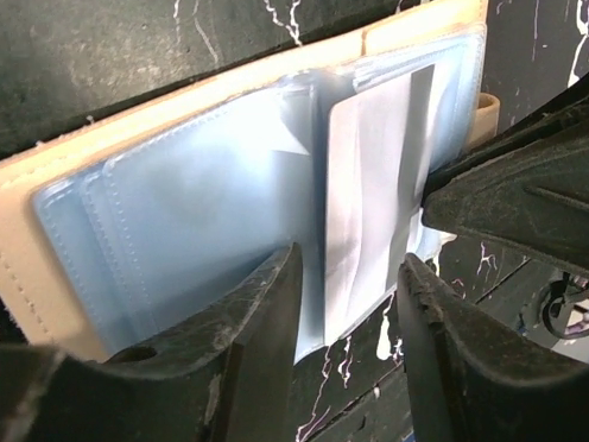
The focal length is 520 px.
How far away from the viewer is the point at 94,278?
113 millimetres

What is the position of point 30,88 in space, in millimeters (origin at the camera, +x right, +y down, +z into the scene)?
(-48, -24, 98)

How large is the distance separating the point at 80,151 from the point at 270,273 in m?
0.048

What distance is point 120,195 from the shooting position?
0.360 feet

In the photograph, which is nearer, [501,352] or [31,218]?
[501,352]

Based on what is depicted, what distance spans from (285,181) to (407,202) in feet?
0.183

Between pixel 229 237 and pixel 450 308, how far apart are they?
0.059 metres

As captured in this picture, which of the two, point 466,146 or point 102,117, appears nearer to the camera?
point 102,117

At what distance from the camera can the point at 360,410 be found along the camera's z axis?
9.35 inches

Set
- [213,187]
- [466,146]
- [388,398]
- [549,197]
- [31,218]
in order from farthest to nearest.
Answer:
[388,398]
[466,146]
[549,197]
[213,187]
[31,218]

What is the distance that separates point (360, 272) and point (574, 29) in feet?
0.556

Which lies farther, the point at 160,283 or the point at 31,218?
the point at 160,283

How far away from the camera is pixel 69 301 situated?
0.113 meters

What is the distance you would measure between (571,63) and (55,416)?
27.5 centimetres

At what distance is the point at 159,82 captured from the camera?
0.371 ft

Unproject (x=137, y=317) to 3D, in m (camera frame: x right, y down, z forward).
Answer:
(-0.035, 0.022, 0.122)

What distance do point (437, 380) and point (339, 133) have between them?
0.081 m

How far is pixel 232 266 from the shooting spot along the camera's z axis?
0.442 feet

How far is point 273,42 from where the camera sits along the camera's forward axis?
5.01 inches

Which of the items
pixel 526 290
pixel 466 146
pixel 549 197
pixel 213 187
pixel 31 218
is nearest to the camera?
pixel 31 218

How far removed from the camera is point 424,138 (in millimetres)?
164

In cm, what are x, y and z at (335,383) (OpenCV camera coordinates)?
(1.7, 6.5, 20.9)

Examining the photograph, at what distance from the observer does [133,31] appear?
0.346ft
